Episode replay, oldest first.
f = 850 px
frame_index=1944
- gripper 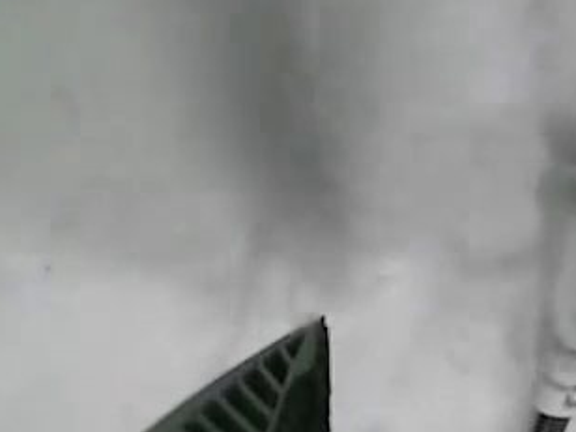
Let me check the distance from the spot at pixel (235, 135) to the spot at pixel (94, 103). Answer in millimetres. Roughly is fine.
Around 19 mm.
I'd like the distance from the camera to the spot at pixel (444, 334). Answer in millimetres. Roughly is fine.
Around 129 mm.
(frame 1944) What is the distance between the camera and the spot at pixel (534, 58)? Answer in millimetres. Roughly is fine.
Around 103 mm.
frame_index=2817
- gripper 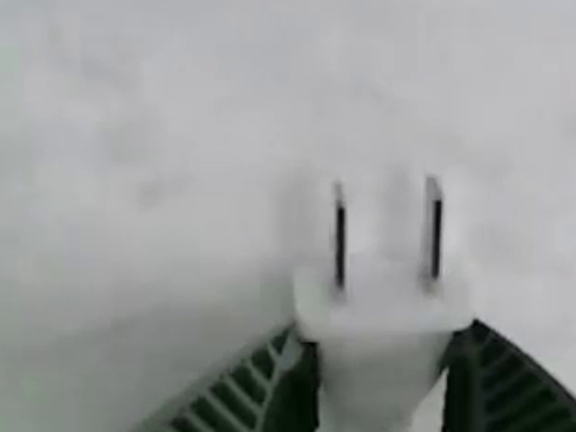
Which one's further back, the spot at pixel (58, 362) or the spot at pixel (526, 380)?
The spot at pixel (58, 362).
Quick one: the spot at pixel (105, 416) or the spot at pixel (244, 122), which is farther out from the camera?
The spot at pixel (105, 416).
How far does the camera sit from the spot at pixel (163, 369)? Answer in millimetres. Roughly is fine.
Around 137 mm.
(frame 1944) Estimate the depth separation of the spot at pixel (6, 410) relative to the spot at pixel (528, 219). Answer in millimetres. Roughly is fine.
Around 45 mm.
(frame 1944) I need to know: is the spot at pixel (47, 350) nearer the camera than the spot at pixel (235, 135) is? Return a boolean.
False
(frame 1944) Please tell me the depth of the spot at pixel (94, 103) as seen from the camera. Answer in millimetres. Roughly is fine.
Around 117 mm.
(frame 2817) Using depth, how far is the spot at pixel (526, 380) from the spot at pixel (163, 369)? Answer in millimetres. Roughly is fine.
Around 58 mm.
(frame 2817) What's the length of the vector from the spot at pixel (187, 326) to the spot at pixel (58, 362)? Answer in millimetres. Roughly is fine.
Around 22 mm.
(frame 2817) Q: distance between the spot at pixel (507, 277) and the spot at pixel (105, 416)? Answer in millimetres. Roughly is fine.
Around 68 mm.
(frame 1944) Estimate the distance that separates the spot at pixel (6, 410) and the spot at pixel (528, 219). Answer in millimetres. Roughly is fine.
Around 102 mm.
